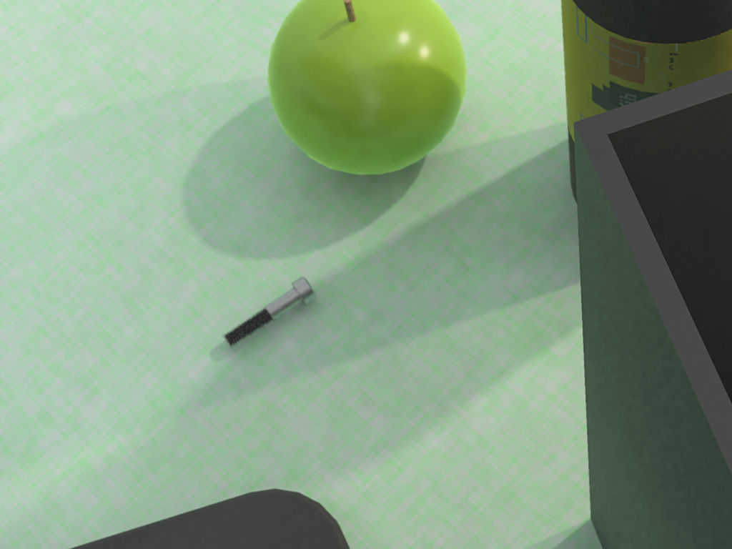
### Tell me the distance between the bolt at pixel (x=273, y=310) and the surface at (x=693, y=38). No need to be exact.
17cm

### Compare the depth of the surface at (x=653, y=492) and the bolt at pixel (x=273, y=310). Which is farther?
Farther: the bolt at pixel (x=273, y=310)

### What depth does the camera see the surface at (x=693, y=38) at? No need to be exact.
I'd say 36cm.

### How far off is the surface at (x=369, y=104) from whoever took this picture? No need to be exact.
Roughly 45cm.

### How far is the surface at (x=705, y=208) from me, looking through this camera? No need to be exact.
The depth is 27cm.

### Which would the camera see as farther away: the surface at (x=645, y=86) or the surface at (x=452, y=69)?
Farther: the surface at (x=452, y=69)

